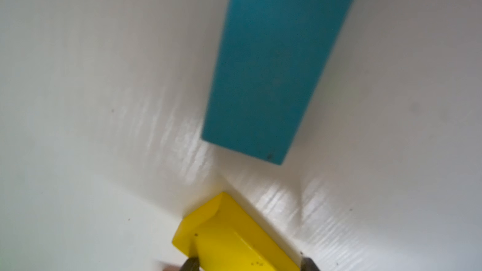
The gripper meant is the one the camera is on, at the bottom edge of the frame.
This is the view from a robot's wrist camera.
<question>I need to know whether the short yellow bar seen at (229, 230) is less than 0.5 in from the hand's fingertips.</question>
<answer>no</answer>
